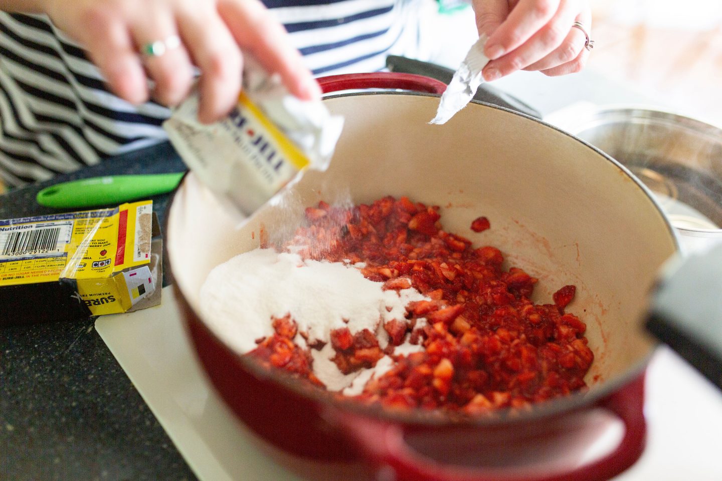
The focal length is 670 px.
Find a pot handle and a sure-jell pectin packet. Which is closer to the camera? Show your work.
Pot handle: at (381, 82), depth ~ 50.9 cm
Sure-jell pectin packet: at (255, 141), depth ~ 34.2 cm
Comparison: 34.2 < 50.9
Closer: sure-jell pectin packet
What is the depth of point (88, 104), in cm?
61.7
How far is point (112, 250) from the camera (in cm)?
45.3
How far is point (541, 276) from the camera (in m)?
0.504
